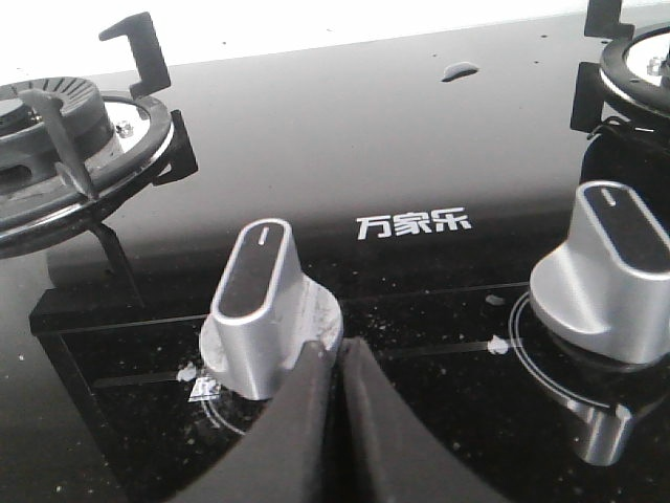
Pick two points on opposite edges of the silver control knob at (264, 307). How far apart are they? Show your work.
Actual span ~ 4.0 cm
Edges: (199, 348), (312, 278)
Span in the image = sqrt((312 - 199)**2 + (348 - 278)**2) = 133 px
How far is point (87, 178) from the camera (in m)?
0.25
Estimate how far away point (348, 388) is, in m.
0.08
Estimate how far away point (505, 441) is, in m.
0.14
